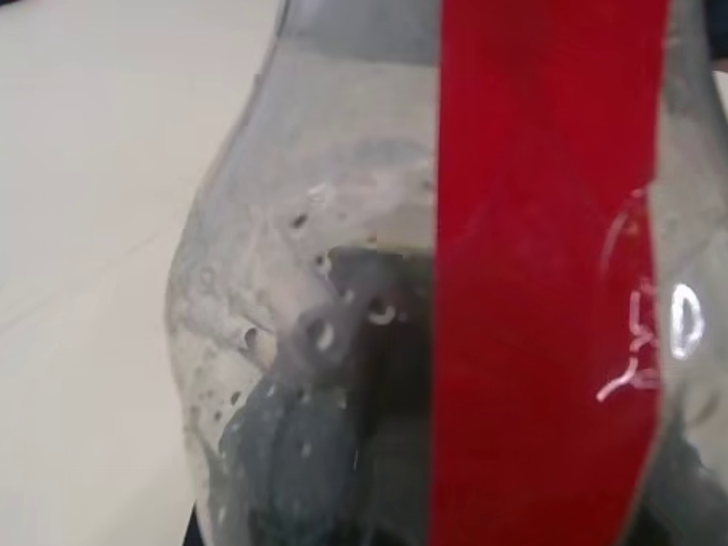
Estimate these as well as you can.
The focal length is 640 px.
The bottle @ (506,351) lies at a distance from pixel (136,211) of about 31.3 centimetres.
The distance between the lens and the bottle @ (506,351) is 7.1 centimetres.
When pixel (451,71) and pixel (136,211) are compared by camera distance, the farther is pixel (136,211).
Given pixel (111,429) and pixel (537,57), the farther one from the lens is pixel (111,429).
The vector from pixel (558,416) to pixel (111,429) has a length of 20.9 centimetres.
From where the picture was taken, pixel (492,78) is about 7.2 centimetres away.
